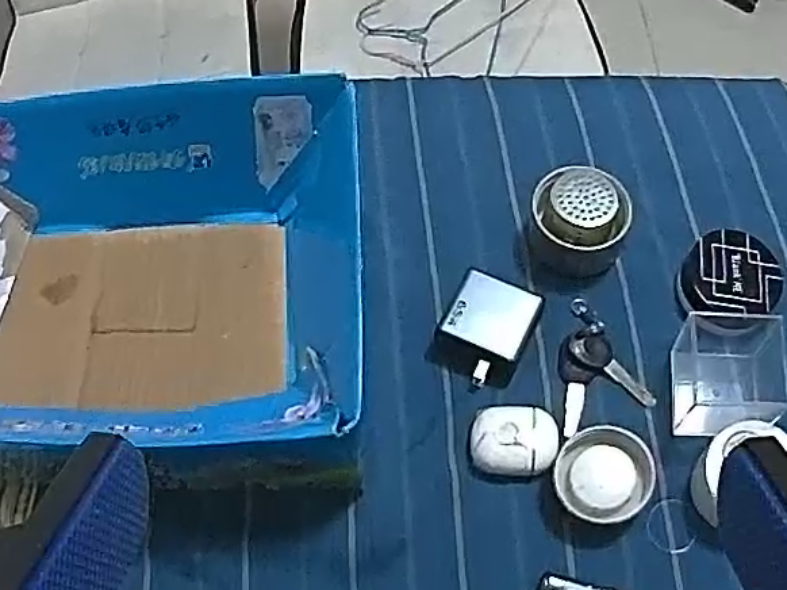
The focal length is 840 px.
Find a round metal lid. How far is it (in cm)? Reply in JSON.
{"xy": [603, 472], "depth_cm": 50.0}
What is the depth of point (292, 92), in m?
0.566
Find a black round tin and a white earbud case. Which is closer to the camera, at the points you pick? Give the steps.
Black round tin: pixel (732, 275), depth ≈ 56.7 cm
White earbud case: pixel (511, 439), depth ≈ 51.5 cm
Compare the depths: 51.5 < 56.7
Closer: white earbud case
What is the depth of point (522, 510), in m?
0.506
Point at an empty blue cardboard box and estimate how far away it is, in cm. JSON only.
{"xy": [329, 234], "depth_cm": 54.1}
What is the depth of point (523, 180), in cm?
64.8
